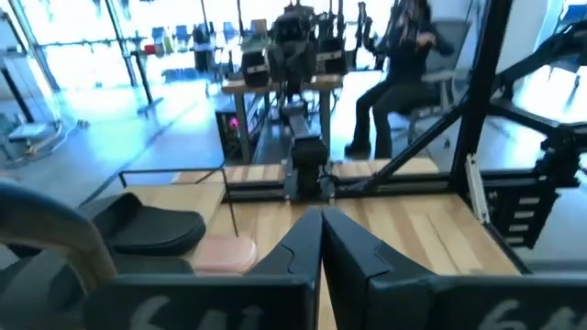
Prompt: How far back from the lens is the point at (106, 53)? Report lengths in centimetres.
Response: 437.0 cm.

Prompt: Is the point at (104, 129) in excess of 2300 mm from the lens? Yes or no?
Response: Yes.

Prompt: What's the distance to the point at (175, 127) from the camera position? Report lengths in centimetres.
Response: 358.8 cm.

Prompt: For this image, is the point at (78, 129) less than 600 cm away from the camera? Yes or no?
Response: Yes.

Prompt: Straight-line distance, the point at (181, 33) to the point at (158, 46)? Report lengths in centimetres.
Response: 37.6 cm.

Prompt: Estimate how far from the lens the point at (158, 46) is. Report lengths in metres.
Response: 4.153 m.

